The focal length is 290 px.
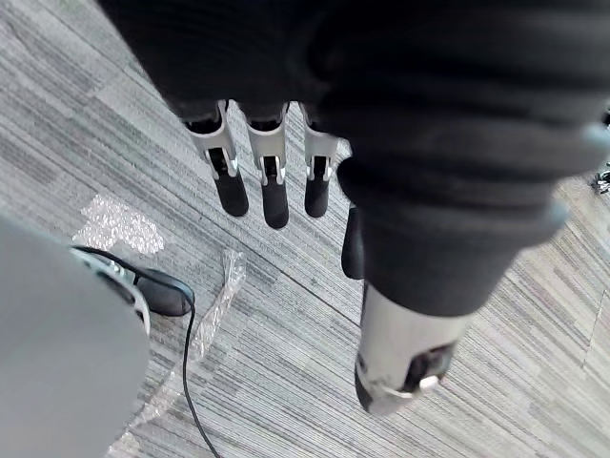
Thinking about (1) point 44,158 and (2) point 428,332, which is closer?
(2) point 428,332

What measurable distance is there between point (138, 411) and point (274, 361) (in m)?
0.248

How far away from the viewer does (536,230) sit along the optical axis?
0.174ft

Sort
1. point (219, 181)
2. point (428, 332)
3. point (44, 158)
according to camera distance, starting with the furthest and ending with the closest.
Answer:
point (44, 158)
point (219, 181)
point (428, 332)

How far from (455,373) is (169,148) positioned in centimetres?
84.3

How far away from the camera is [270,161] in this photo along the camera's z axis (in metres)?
0.152

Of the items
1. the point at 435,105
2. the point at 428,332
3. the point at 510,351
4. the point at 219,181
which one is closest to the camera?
the point at 435,105

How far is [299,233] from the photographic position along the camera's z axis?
626 millimetres

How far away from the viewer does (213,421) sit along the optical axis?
549mm

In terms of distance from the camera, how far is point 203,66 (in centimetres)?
6.6

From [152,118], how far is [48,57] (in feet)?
0.603

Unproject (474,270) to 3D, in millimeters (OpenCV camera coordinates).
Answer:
(34, 6, 60)

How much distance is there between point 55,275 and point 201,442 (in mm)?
541

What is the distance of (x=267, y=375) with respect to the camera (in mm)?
587

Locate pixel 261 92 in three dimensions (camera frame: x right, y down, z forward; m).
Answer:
(-0.011, -0.034, 0.067)

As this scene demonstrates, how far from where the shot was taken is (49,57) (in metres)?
0.488

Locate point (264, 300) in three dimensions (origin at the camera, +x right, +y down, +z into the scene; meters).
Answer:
(-0.095, 0.125, 0.592)

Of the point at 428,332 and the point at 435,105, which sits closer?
the point at 435,105

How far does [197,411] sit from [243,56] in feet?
2.071

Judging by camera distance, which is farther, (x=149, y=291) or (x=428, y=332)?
(x=149, y=291)

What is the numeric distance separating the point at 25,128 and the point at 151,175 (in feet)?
0.648

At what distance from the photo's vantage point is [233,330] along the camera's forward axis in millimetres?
570

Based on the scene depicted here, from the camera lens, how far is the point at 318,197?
194 mm
